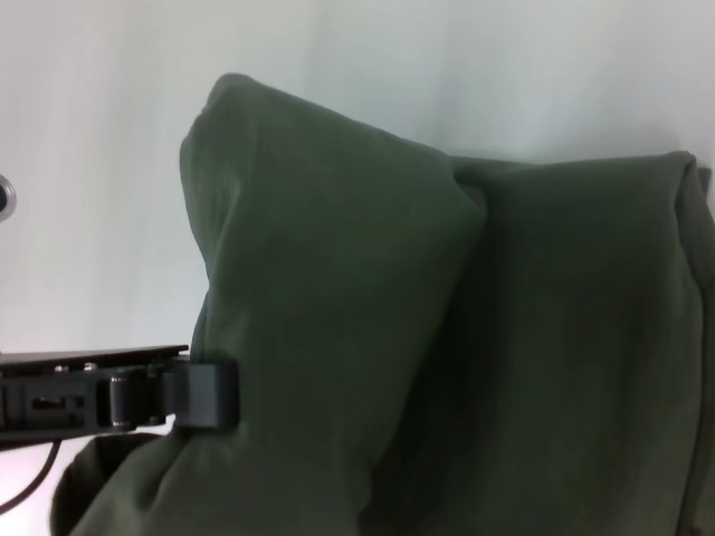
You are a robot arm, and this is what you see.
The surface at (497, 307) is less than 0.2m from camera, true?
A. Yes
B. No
B

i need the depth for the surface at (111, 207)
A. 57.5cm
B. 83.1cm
A

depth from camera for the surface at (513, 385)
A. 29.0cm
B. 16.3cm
A

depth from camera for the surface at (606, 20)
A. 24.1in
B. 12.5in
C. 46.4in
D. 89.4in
B

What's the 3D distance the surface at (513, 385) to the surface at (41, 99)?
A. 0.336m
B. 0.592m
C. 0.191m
B

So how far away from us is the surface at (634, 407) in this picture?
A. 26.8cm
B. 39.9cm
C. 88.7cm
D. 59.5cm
A

